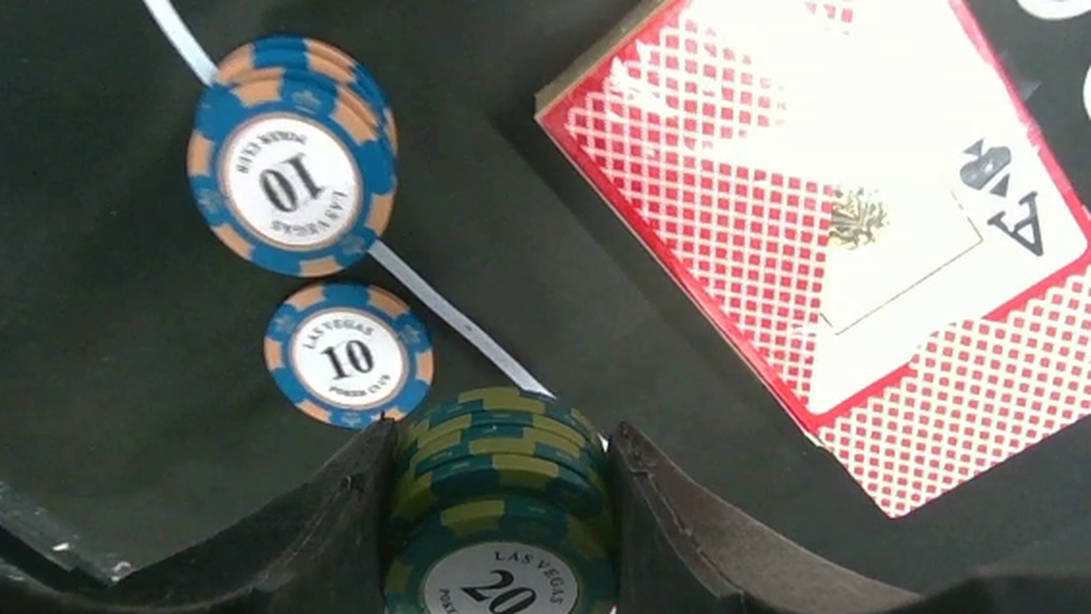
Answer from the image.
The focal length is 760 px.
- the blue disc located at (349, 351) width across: 40 mm.
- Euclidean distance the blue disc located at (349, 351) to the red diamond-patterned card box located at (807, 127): 109 mm.
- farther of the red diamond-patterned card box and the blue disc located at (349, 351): The blue disc.
